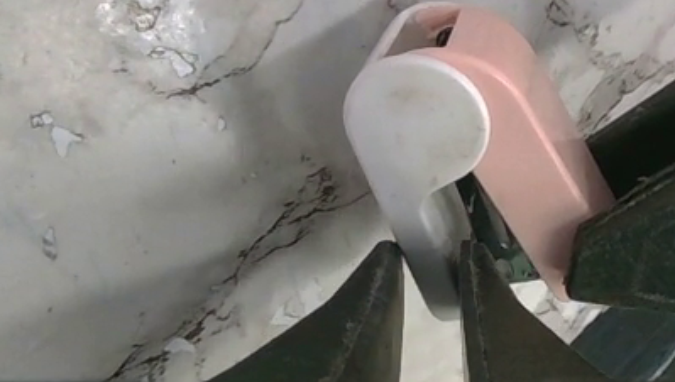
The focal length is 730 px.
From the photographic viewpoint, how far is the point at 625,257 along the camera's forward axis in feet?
0.413

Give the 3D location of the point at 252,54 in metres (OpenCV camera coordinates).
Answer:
(-0.016, -0.027, 0.146)

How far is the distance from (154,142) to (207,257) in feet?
0.089

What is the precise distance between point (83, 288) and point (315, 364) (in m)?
0.067

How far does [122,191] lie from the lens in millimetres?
139

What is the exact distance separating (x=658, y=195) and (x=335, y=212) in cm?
7.5

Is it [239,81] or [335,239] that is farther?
[335,239]

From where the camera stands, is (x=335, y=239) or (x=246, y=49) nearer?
(x=246, y=49)

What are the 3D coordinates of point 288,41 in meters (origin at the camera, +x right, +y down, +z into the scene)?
(-0.009, -0.030, 0.150)

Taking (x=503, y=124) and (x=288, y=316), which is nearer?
(x=503, y=124)

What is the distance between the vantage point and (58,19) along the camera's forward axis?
4.86 inches

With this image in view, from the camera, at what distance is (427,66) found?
0.120m

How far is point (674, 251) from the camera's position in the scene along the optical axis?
0.123 meters

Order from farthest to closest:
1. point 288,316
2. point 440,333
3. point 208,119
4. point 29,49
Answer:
1. point 440,333
2. point 288,316
3. point 208,119
4. point 29,49

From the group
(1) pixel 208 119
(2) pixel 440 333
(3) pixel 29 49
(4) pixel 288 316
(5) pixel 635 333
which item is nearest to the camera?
(3) pixel 29 49

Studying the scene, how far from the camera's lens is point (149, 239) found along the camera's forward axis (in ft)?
0.475

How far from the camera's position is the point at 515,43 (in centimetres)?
13.0

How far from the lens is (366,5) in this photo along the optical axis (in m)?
0.159

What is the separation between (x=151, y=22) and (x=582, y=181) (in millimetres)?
81

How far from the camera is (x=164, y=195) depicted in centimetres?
14.4

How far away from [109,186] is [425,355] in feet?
0.352

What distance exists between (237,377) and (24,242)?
0.206 feet

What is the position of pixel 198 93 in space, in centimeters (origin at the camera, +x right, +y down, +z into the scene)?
(-2.5, -1.8, 14.2)
